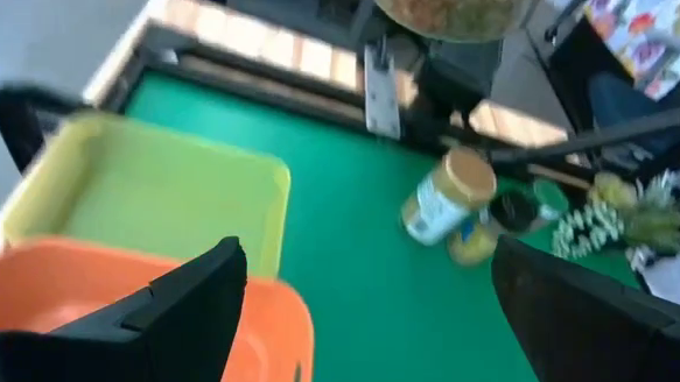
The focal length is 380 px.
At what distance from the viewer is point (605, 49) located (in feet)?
8.113

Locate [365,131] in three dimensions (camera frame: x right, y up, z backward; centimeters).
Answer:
(3.4, 8.1, -51.0)

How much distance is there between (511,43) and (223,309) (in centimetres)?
350.7

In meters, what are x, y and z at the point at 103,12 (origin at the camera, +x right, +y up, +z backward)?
(-1.084, 0.820, -1.691)

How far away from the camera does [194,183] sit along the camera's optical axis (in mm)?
366

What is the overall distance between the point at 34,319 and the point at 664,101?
256.8cm

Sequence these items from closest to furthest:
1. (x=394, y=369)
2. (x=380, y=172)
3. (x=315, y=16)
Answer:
1. (x=394, y=369)
2. (x=380, y=172)
3. (x=315, y=16)

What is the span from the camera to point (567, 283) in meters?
0.076

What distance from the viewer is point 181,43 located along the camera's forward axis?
1.523 ft

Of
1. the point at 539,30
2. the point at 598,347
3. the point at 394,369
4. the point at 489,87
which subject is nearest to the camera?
the point at 598,347

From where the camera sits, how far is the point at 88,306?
28.1 cm

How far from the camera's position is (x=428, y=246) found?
449mm

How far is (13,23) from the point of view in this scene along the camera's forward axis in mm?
1469

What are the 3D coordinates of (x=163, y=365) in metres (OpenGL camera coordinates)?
(-0.030, -0.029, -0.063)

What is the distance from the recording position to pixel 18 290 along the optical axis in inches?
9.18

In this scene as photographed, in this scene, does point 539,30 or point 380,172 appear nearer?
point 380,172

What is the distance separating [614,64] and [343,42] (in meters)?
1.803

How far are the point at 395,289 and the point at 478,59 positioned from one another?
0.277 metres

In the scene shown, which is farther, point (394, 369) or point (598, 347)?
point (394, 369)

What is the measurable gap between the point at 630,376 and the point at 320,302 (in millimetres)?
314

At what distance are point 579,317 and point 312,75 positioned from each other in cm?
51.9

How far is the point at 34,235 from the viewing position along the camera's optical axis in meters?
0.271

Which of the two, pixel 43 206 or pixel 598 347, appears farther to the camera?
pixel 43 206
